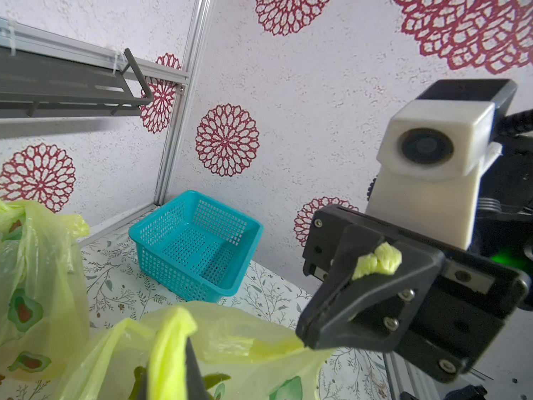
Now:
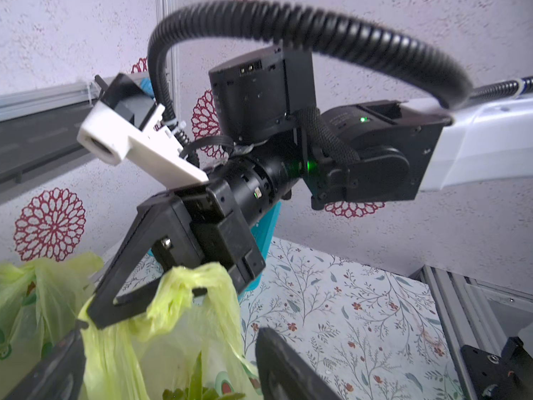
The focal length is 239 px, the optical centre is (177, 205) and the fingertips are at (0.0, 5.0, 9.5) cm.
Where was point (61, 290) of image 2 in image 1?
[50, 237]
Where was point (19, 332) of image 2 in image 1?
out of view
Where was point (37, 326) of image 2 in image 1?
[16, 265]
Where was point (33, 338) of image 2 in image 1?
[8, 276]
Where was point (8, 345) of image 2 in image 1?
out of view
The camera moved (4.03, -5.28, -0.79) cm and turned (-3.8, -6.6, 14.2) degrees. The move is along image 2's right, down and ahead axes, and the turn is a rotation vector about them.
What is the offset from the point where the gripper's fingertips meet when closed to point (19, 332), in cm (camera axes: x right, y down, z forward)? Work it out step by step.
Same point in image 1: out of view, so can't triangulate
Depth by eye ≈ 25.5 cm
Right of the camera ≈ -16.8 cm
Down from the camera ≈ 12.7 cm
From the fingertips = (right, down, depth) − fingertips = (-16.8, 12.7, 25.5) − (0.0, 5.0, 9.5) = (-16.8, 7.7, 16.0) cm
Between the fingers? no
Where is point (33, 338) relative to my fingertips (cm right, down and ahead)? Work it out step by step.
Same point in image 1: (8, 276)
Lens distortion: small, but non-square pixels can throw off triangulation
Depth by eye ≈ 25.8 cm
Right of the camera ≈ -15.5 cm
Down from the camera ≈ 13.4 cm
From the fingertips = (right, down, depth) − fingertips = (-15.5, 13.4, 25.8) − (0.0, 5.0, 9.5) = (-15.5, 8.4, 16.3) cm
Between the fingers? no
